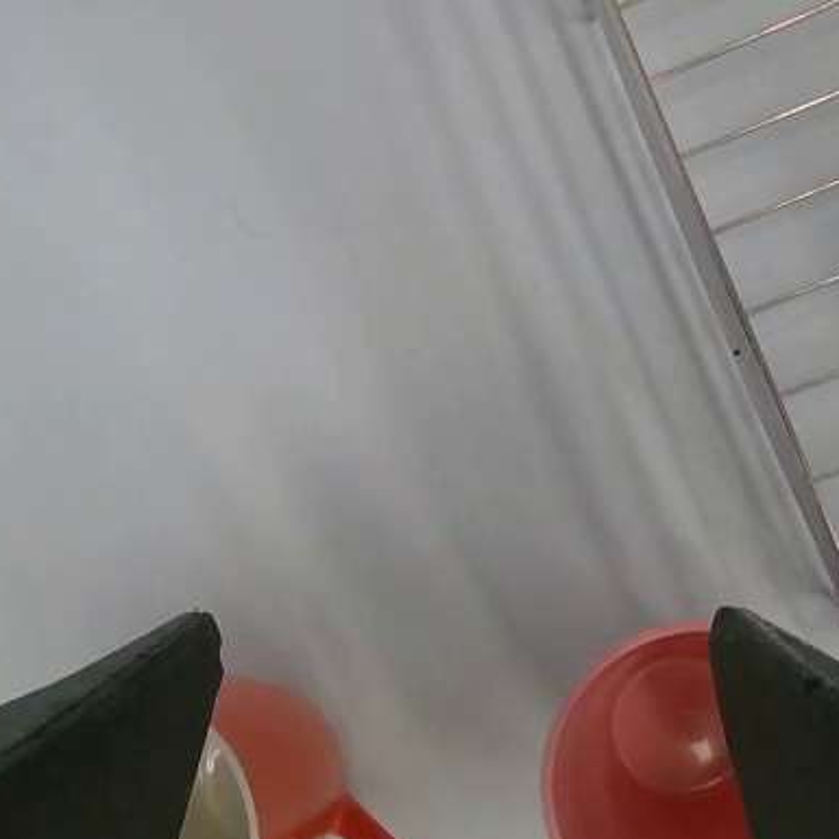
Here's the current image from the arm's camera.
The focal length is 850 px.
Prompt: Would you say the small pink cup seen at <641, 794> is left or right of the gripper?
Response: Easy: right.

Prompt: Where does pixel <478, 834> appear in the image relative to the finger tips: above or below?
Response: In the image, pixel <478, 834> is below the finger tips.

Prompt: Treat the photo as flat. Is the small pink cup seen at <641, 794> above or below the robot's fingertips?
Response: The small pink cup seen at <641, 794> appears below the robot's fingertips in the photo.

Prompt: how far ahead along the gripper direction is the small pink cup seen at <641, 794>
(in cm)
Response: Approximately 3.2 cm.

